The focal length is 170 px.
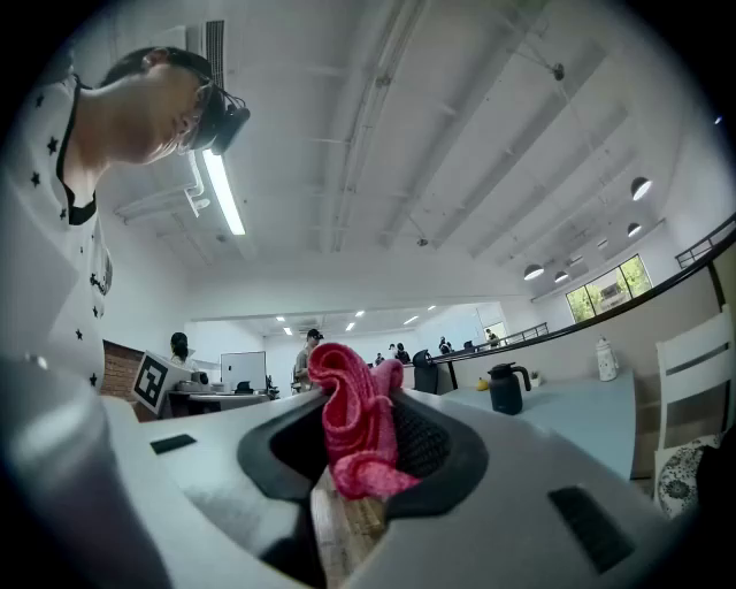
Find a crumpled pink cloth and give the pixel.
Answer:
(357, 426)

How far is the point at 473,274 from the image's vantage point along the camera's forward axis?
15.132 ft

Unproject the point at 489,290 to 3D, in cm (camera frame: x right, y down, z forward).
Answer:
(370.6, -27.8, 465.0)

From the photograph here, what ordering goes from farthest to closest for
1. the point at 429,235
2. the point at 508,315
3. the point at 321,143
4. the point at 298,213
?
the point at 508,315 > the point at 429,235 > the point at 298,213 > the point at 321,143

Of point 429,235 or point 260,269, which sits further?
point 429,235

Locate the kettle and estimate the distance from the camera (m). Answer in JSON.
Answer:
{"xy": [504, 389], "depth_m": 0.565}

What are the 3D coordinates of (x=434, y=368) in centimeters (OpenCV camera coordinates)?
(58.6, 60.9, 141.4)

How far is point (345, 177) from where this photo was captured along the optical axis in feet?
6.541

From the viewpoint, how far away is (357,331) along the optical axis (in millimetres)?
5374

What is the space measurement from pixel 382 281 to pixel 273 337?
4316 mm

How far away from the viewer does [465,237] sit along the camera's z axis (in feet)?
13.503

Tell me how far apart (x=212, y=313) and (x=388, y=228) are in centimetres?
373.7

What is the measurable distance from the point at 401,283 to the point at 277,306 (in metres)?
2.533

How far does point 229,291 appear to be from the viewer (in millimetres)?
2630

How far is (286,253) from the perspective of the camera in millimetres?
3147

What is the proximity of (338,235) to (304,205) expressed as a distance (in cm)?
81.4

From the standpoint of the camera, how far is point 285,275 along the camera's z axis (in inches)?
118.79

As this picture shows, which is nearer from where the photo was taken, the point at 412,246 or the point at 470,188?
the point at 470,188

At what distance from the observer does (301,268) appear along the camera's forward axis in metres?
3.145
